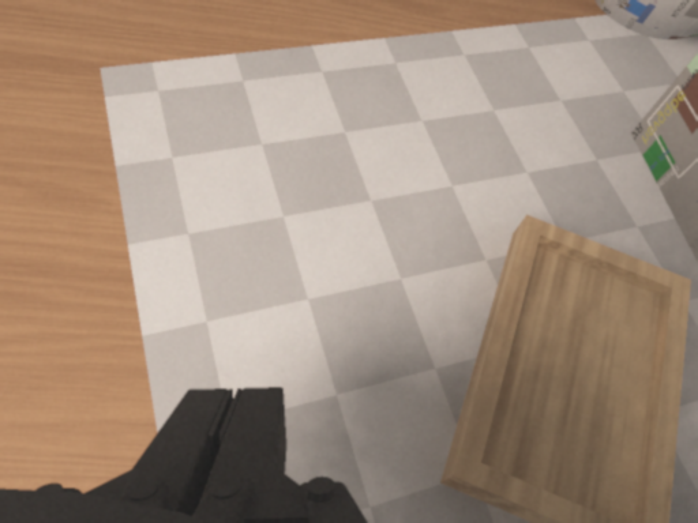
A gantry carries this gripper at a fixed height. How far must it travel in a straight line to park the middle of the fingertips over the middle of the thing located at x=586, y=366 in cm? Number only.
13.1

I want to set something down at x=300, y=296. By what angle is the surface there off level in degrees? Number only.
0

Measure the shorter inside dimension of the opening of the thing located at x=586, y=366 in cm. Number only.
5.8

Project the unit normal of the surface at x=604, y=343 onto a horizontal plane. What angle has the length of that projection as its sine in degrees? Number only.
0

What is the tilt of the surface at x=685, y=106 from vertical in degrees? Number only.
0

